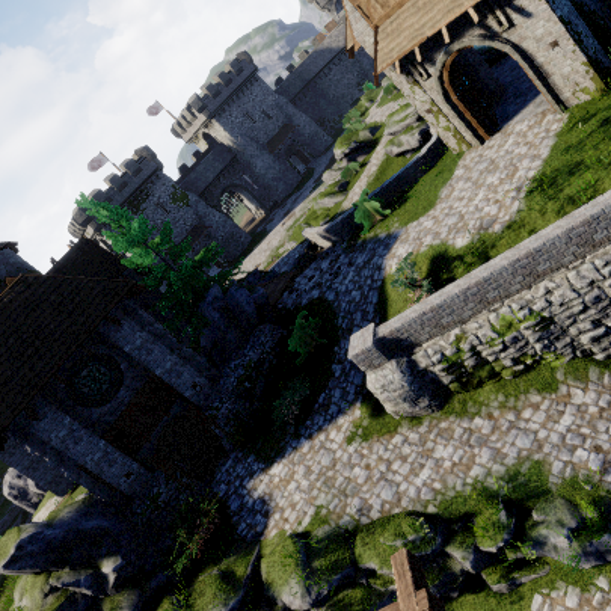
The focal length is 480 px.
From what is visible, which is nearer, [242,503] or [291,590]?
[291,590]

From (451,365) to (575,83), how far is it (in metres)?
9.59

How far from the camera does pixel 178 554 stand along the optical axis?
1801 centimetres

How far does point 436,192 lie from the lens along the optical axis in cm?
1850

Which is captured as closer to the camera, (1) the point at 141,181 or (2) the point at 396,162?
(2) the point at 396,162

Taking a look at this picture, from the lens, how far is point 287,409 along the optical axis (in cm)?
1824

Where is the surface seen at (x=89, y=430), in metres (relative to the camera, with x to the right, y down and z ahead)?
(-7.78, 4.36, 18.19)

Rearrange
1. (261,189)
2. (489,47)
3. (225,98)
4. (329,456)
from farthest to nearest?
1. (261,189)
2. (225,98)
3. (489,47)
4. (329,456)

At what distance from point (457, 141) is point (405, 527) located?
1394 centimetres

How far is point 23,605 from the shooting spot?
18723mm

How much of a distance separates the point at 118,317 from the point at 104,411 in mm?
3434

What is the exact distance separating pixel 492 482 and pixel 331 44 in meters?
64.3

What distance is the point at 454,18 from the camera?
47.9 feet

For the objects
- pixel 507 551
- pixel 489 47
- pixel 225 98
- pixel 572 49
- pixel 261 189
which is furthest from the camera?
pixel 261 189

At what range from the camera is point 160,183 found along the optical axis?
5636cm

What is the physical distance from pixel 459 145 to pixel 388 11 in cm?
605

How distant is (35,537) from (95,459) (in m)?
2.82

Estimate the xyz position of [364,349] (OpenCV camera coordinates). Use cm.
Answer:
(179, 123, 1504)

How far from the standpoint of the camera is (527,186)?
1415 centimetres

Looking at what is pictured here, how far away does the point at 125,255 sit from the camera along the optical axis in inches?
2243

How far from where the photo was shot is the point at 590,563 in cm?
1109

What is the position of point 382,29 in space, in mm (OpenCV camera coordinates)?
(2773, -9999, 16220)

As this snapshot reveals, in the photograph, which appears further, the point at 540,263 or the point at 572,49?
the point at 572,49
